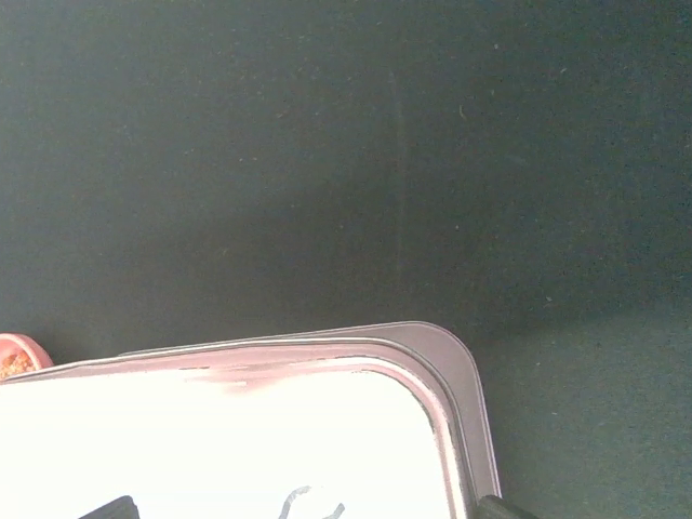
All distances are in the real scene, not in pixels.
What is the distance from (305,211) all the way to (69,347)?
155 millimetres

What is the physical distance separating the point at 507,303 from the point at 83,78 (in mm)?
229

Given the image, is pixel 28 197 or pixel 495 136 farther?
pixel 28 197

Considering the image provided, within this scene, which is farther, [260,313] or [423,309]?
[260,313]

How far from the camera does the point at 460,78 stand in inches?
6.38

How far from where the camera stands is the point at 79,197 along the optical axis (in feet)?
0.759

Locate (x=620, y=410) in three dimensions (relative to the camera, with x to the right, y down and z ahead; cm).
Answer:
(8.0, 4.5, 14.6)

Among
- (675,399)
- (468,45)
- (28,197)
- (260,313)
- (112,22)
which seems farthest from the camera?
(28,197)

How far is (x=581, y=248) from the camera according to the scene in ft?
0.490

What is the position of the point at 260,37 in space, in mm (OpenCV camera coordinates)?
(-36, -92, 191)

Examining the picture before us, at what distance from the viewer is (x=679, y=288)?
14.1cm

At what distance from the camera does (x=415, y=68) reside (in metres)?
0.167

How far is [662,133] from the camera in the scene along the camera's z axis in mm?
142

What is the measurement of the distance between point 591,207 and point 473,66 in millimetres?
59

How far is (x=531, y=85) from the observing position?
154mm

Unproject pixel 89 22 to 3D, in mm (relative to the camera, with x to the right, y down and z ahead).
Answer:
(-133, -123, 229)

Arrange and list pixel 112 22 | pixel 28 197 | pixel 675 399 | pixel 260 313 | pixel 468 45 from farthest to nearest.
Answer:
1. pixel 28 197
2. pixel 112 22
3. pixel 260 313
4. pixel 468 45
5. pixel 675 399

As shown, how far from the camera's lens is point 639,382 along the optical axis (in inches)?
5.67

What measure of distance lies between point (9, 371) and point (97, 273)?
8.1 centimetres

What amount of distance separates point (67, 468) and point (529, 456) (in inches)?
6.03

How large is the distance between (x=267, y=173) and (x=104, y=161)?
0.318 ft

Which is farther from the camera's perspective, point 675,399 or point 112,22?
point 112,22

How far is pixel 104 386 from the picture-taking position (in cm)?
14.1
